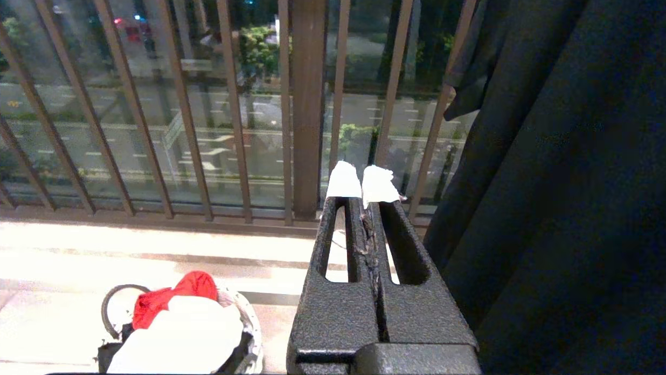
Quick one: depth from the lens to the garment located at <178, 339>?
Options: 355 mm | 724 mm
724 mm
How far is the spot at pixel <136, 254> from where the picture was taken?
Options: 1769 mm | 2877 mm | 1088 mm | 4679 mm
1088 mm
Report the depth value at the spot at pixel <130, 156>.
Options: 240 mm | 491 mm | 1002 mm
1002 mm
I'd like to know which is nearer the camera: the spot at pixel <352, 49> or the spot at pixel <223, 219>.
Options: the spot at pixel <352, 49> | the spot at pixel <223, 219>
the spot at pixel <352, 49>
